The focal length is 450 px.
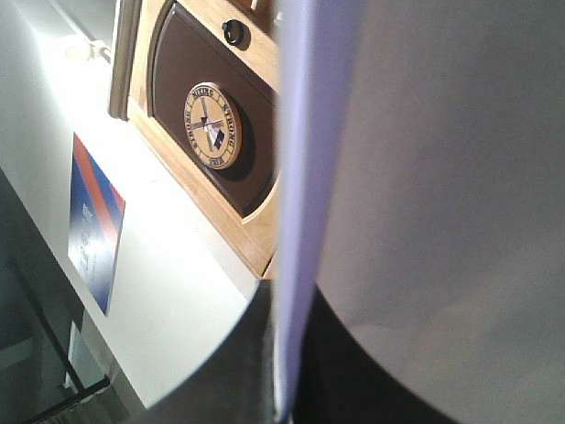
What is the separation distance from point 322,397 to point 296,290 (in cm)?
4.1

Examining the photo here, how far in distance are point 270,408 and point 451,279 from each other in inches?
20.86

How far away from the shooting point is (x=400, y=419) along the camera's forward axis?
6.2cm

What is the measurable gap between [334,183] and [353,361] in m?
0.517

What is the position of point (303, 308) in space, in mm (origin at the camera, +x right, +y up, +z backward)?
(5, -21, -99)

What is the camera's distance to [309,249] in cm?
10.4

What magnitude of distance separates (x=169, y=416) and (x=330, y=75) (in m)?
0.252

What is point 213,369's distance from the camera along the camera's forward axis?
0.076 metres

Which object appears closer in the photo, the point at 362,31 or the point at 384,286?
the point at 362,31

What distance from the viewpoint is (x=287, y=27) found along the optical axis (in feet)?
0.327

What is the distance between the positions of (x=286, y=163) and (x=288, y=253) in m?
0.024

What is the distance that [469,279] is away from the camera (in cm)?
53.6

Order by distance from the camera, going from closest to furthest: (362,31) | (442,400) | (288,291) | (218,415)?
(218,415)
(288,291)
(362,31)
(442,400)

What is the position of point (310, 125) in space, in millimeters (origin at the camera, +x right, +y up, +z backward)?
(16, 48, -251)

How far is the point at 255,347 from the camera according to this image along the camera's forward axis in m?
0.084

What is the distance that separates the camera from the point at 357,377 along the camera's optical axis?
74 millimetres

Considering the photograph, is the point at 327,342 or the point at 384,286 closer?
the point at 327,342

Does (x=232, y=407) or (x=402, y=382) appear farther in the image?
(x=402, y=382)

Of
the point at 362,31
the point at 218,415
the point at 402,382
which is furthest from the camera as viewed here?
the point at 362,31

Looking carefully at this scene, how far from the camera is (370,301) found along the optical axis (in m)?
0.632

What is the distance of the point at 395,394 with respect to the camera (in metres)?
0.070

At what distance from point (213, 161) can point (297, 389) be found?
958mm

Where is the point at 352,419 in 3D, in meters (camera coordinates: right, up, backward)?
(0.009, -0.028, -0.061)
